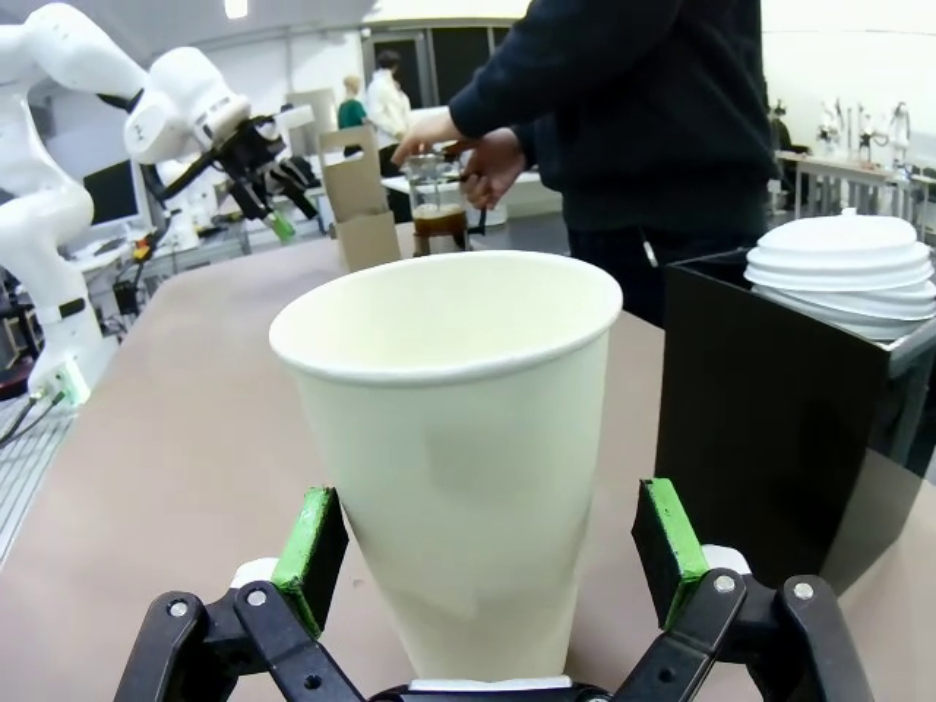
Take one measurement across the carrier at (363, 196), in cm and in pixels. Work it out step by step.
True span: about 9.0 cm
Opposite edges: (331, 204), (385, 191)
Span in the image = sqrt((385 - 331)^2 + (204 - 191)^2) = 56 px
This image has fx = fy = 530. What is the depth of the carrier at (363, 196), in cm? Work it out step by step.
Distance = focal length * true span / span in the image = 530 * 9.0 / 56 = 85.2 cm
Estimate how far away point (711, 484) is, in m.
0.221
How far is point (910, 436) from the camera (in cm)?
16.0
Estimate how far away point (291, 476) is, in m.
0.345
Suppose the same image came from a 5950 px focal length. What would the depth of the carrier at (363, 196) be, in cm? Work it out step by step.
Distance = focal length * true span / span in the image = 5950 * 9.0 / 56 = 956.2 cm
